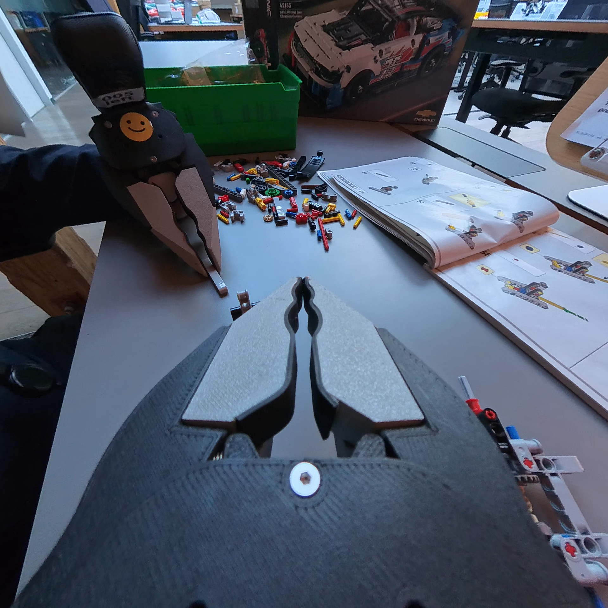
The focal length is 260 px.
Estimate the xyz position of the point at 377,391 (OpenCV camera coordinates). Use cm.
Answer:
(2.1, 2.5, 7.2)

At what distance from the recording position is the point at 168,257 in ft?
0.936

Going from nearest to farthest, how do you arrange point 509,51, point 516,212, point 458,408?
1. point 458,408
2. point 516,212
3. point 509,51

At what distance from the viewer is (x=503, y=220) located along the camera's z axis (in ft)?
0.952

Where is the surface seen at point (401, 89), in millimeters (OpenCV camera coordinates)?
(218, -479, 570)

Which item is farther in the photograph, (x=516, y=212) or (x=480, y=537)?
(x=516, y=212)

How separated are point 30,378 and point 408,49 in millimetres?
807

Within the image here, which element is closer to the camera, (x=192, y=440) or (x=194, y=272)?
(x=192, y=440)

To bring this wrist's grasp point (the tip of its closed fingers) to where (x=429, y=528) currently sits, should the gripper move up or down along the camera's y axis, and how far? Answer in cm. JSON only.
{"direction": "down", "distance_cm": 5.2}

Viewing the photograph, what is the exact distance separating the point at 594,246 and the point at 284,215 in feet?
1.204

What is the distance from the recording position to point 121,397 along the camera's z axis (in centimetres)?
18.2

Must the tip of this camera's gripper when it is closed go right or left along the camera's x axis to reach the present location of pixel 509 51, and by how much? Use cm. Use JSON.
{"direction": "right", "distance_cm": 120.8}

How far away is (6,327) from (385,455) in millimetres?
1620

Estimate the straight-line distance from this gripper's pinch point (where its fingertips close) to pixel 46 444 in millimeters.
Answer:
272

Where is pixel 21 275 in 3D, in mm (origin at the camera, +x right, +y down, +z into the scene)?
(-897, -89, 810)

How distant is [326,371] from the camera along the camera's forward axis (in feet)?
0.256

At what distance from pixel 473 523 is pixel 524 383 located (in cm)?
19.9

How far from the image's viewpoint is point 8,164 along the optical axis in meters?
0.283

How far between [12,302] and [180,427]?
1696mm

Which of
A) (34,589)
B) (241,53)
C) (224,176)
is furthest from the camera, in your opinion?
(241,53)

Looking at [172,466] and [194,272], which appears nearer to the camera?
[172,466]

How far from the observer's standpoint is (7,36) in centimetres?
299.2

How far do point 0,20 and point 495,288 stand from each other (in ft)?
18.039

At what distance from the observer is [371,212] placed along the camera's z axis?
0.335 meters

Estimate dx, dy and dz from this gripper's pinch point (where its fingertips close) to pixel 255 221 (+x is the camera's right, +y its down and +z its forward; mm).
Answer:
(-63, -94, 180)

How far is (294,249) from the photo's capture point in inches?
11.61

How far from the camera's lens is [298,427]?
0.169m
